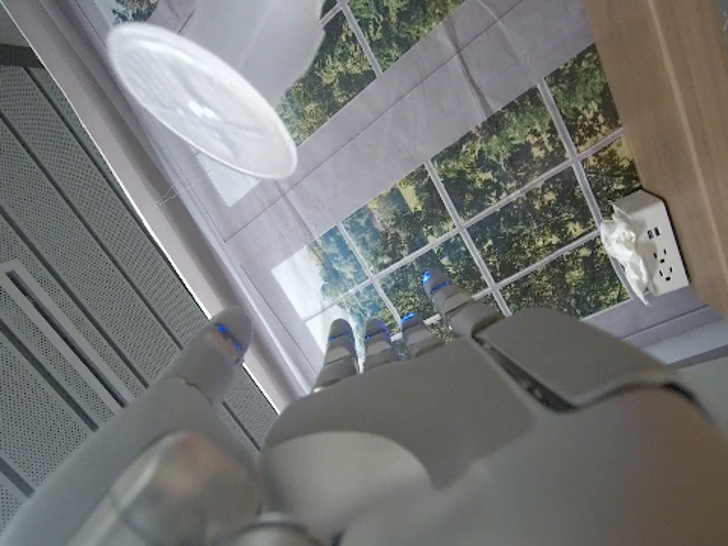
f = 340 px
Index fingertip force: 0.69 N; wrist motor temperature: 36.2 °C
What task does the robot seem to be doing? It seems to be reaching its open hand out, perhaps towards the pale, see-through object nearby, though the task isn't certain.
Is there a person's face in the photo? No, there isn't.
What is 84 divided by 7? 12
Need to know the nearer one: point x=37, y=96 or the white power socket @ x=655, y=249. the white power socket @ x=655, y=249
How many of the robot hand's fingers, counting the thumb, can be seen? Five can be seen, counting the thumb.
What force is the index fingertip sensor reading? 0.69 N
